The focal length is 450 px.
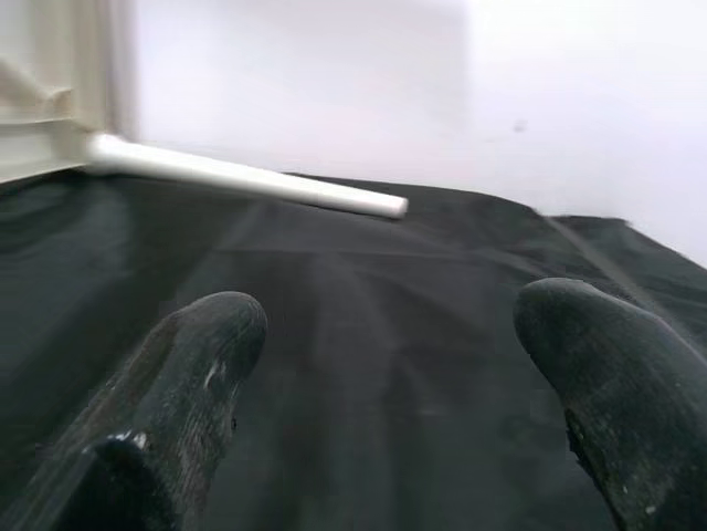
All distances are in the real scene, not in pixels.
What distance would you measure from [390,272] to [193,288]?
130 millimetres

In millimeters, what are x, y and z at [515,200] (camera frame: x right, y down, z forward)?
(217, -77, 595)

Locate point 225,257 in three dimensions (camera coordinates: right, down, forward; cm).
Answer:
(-8.7, -0.1, 30.9)

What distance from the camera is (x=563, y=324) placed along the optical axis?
8.4 centimetres

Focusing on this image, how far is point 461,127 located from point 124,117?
433 mm

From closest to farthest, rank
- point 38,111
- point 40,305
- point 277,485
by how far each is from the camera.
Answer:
point 277,485
point 40,305
point 38,111

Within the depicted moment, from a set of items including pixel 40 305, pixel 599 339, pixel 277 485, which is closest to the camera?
pixel 599 339

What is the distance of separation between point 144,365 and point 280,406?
0.420 feet

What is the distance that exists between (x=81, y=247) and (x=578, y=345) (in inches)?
13.01

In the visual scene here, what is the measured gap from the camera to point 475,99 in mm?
559

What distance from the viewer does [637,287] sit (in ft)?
1.24

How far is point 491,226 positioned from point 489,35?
232 mm

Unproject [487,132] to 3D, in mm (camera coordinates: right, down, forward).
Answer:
(174, -162, 572)

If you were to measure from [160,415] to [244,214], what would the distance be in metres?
0.34

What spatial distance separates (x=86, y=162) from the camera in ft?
1.70

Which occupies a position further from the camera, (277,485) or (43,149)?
(43,149)

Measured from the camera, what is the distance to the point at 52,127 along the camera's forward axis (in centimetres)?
46.7

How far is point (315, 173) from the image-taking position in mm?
593

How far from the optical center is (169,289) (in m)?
0.27

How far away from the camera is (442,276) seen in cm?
32.0

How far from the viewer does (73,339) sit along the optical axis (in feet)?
0.71

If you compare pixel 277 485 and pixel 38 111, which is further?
pixel 38 111

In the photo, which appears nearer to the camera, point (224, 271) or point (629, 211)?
point (224, 271)
